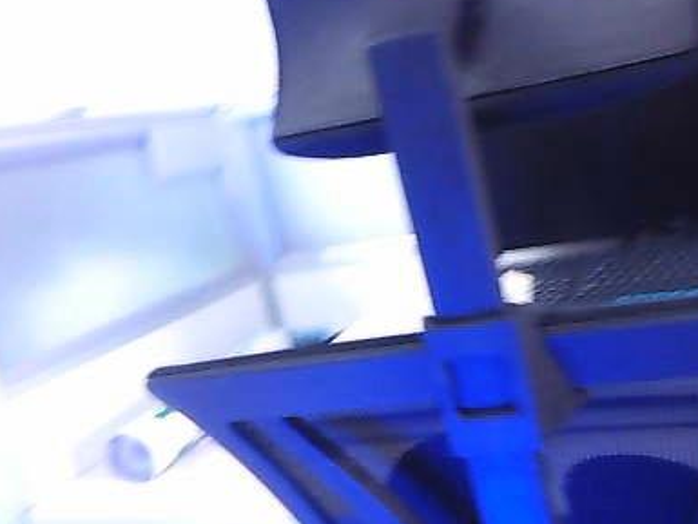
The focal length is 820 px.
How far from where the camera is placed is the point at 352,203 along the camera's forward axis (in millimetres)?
1477

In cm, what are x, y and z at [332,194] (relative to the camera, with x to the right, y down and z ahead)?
(-2.8, -12.0, 149.0)

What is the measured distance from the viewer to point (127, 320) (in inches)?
46.59

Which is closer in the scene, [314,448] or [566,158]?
[314,448]

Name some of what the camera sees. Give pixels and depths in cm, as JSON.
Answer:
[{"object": "chair", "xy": [573, 383], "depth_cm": 37.1}]

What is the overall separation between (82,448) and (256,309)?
0.445 meters

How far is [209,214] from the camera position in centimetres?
138.7

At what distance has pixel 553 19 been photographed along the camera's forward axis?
376 mm

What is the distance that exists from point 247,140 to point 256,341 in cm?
35.5

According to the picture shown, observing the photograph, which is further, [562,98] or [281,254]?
[281,254]

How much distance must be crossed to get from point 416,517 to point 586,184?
76.6 centimetres

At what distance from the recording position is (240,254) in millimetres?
1439

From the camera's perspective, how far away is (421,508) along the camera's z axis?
1.540 feet

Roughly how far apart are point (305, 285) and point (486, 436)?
3.810 feet

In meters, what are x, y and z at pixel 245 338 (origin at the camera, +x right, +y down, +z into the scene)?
(-0.172, 0.128, 1.408)

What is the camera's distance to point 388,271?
1.449m

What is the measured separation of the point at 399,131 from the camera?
0.342 metres

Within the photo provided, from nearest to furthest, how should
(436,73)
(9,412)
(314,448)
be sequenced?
(436,73)
(314,448)
(9,412)
